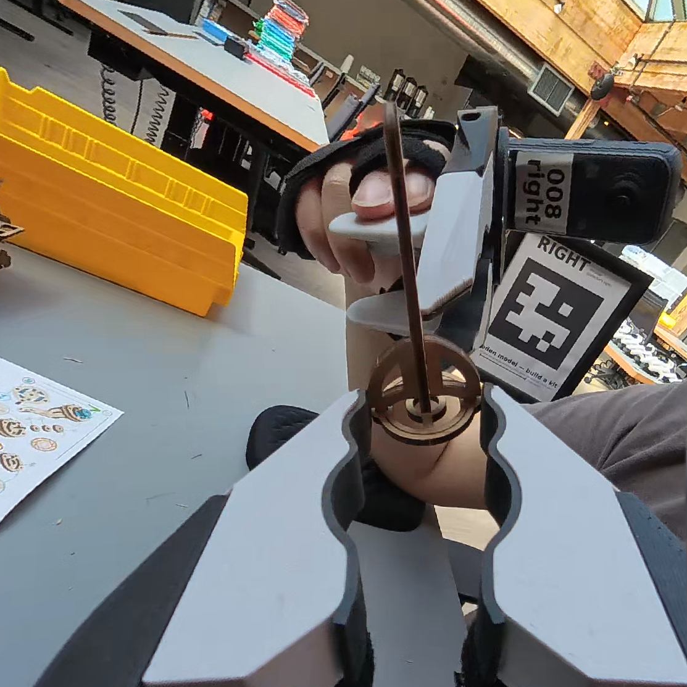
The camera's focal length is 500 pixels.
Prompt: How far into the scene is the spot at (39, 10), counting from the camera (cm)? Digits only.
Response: 576.2

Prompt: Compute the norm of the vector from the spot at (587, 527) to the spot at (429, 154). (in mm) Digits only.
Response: 193

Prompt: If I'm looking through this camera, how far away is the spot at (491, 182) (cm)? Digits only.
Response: 20.8

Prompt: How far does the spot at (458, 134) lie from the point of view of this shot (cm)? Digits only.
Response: 21.1

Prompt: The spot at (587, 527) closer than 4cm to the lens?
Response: Nope

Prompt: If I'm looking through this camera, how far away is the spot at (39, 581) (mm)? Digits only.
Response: 294

